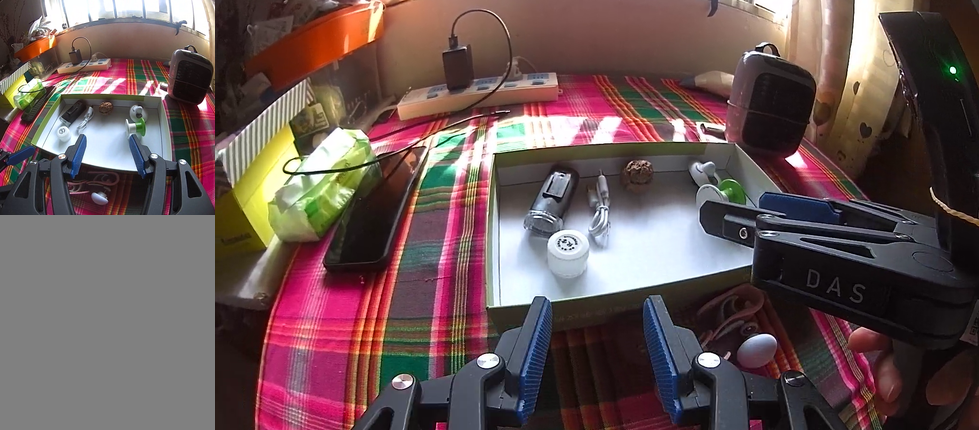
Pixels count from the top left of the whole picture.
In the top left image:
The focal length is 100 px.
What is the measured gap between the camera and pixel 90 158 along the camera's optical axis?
0.515 ft

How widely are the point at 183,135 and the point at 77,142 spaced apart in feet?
0.641

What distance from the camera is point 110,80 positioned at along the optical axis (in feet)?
1.026

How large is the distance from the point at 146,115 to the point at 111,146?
3.52 inches

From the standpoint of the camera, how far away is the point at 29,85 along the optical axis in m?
0.302

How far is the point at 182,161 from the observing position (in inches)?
2.36

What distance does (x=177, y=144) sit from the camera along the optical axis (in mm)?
149

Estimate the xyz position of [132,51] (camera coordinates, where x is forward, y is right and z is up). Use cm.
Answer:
(45.0, 12.5, 28.6)

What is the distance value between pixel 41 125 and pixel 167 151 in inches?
9.29

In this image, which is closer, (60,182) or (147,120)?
(60,182)

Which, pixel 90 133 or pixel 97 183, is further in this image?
pixel 90 133

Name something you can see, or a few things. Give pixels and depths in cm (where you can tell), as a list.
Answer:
- small heater [190,76]: 16.0 cm
- shallow box [46,130]: 19.2 cm
- plaid cloth [198,132]
- phone [33,107]: 27.6 cm
- power strip [96,66]: 38.1 cm

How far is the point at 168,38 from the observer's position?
1.122 feet

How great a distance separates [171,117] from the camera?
0.636 feet

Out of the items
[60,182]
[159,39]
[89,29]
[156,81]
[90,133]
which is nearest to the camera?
[60,182]

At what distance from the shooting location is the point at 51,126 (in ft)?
0.686

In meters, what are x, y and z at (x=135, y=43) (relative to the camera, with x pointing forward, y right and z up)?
(0.418, 0.137, 0.318)

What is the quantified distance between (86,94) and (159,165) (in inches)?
7.91
